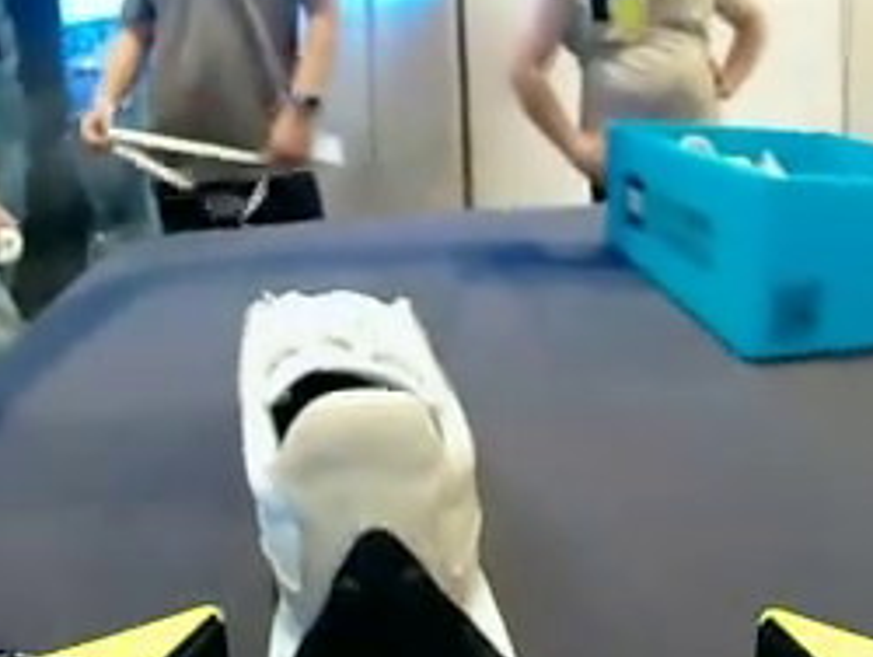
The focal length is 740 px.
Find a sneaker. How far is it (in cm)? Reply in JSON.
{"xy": [354, 497], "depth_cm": 21.6}
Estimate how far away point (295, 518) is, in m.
0.221
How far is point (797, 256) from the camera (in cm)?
50.4
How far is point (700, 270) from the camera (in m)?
0.597
